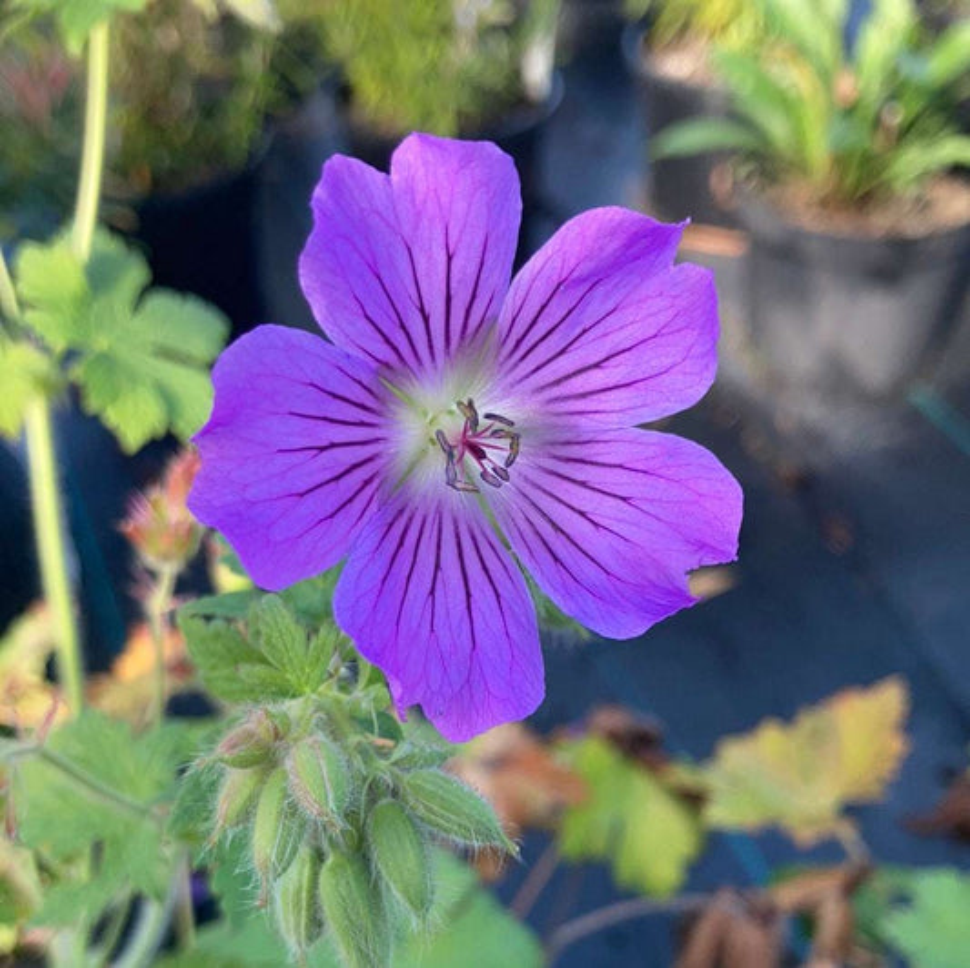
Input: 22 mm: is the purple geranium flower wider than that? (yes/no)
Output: yes
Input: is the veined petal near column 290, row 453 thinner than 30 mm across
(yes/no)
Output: yes
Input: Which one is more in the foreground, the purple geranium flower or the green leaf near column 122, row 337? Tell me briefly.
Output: The purple geranium flower is nearer the lens.
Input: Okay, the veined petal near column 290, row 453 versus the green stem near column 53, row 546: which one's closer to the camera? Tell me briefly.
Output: The veined petal is the nearer one.
